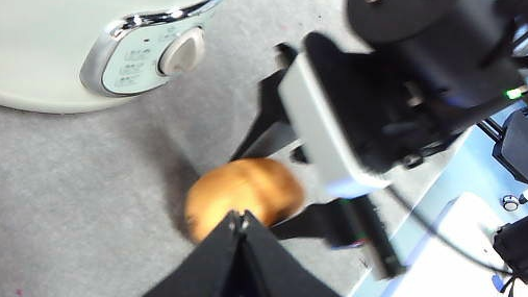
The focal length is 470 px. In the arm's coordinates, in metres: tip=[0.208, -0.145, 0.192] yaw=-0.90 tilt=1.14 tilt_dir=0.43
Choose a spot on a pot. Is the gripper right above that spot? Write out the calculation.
Pot: at (3, 57)
Going straight down, the gripper lands: below the picture
Error right in the picture ~ -0.091 m
Error up in the picture ~ 0.140 m
Picture right, in the arm's axes = (cos(yaw), sin(yaw)) = (cos(-0.90), sin(-0.90)) = (0.622, -0.783)
Picture up, in the arm's axes = (-sin(yaw), cos(yaw)) = (0.783, 0.622)
Move = error right * picture right + error up * picture up = -0.091 * (0.622, -0.783) + 0.140 * (0.783, 0.622) = (0.053, 0.158) m
Target = tip + move = (0.208, -0.145) + (0.053, 0.158) = (0.261, 0.013) m
Distance to move = sqrt(0.053**2 + 0.158**2) = 0.167 m
Lined up (within 0.02 m)? 0.167 >= 0.02, so no
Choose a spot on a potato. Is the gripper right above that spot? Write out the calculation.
Potato: at (247, 191)
Going straight down, the gripper lands: below the picture
Error right in the picture ~ 0.071 m
Error up in the picture ~ 0.109 m
Picture right, in the arm's axes = (cos(yaw), sin(yaw)) = (cos(-0.90), sin(-0.90)) = (0.622, -0.783)
Picture up, in the arm's axes = (-sin(yaw), cos(yaw)) = (0.783, 0.622)
Move = error right * picture right + error up * picture up = 0.071 * (0.622, -0.783) + 0.109 * (0.783, 0.622) = (0.130, 0.012) m
Target = tip + move = (0.208, -0.145) + (0.130, 0.012) = (0.338, -0.133) m
Distance to move = sqrt(0.130**2 + 0.012**2) = 0.131 m
Lined up (within 0.02 m)? 0.131 >= 0.02, so no
